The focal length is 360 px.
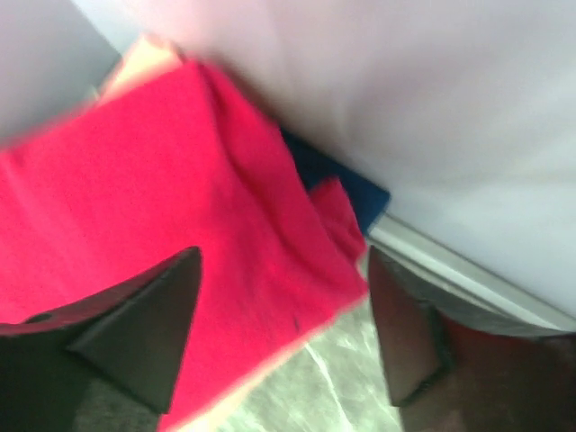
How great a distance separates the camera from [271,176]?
192 mm

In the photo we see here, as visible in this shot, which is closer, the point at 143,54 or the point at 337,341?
the point at 143,54

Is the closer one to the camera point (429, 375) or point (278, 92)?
point (429, 375)

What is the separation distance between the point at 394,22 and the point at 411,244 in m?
0.205

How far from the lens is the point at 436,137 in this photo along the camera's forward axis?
153 mm

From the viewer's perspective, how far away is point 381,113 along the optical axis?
159mm

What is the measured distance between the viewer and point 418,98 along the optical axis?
0.440 ft

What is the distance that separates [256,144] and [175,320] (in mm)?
108

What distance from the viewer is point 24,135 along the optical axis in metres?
0.257

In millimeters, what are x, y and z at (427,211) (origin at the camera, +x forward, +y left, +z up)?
(243, -91, 2)

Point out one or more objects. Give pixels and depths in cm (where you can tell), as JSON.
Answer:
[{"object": "side wall", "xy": [450, 118], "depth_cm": 13.5}, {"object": "red t-shirt", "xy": [163, 207]}, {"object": "dark blue t-shirt", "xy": [341, 176]}]

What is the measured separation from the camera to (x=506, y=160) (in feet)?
0.461

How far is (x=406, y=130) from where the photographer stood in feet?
0.529

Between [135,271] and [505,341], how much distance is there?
17.6cm

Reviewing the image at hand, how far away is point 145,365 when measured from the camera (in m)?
0.094

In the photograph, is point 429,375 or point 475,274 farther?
point 475,274

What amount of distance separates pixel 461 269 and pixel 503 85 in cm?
20.8

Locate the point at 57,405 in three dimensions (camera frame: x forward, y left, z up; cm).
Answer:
(6.3, 4.3, -3.4)
